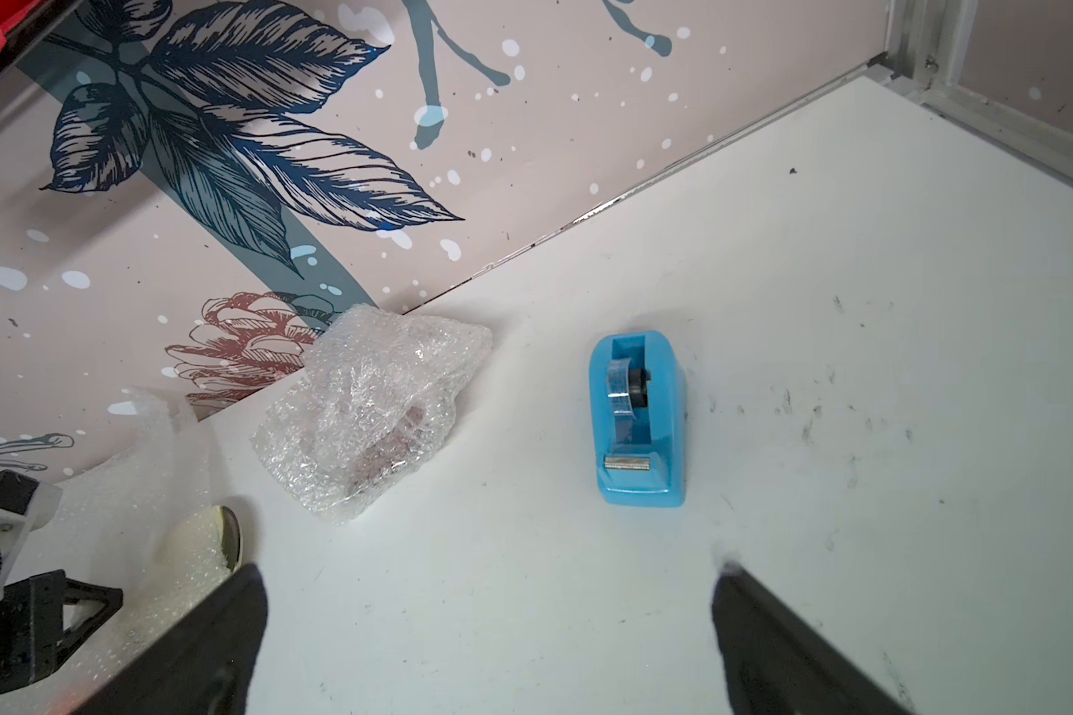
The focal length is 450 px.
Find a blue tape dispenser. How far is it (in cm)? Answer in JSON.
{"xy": [639, 420], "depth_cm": 28.4}
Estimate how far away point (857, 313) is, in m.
0.285
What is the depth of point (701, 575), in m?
0.247
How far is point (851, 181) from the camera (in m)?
0.339
